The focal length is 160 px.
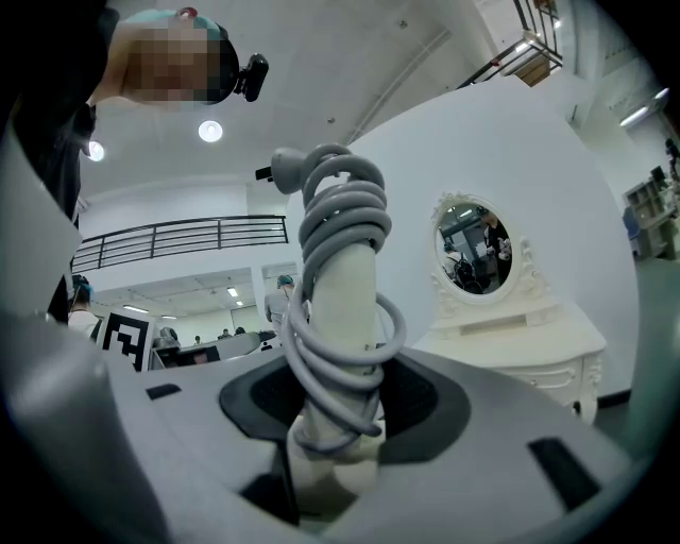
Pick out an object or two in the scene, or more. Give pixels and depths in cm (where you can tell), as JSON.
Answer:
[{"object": "pale handle", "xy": [345, 308], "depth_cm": 8.3}, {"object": "grey cord", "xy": [341, 227]}]

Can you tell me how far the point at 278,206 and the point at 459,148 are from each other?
4912 millimetres

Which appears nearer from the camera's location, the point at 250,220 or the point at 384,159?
the point at 384,159

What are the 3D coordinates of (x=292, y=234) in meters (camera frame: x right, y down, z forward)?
(-1.154, -0.756, 3.472)

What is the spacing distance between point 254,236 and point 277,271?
3.670ft

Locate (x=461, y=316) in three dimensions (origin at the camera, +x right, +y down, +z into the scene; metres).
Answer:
(0.730, 0.300, 0.850)

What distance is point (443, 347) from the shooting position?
767 mm

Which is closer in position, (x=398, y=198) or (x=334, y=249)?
(x=334, y=249)

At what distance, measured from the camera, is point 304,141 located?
3.988 m

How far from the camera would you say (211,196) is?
10.935ft

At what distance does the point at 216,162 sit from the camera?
3.156 m

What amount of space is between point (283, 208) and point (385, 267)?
4.363 m

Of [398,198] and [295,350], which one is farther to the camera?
[398,198]

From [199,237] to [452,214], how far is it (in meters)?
4.251

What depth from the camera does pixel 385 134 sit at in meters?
1.162

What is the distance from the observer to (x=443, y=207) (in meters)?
0.869

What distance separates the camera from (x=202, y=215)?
3052 mm

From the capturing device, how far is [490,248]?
72.6 centimetres
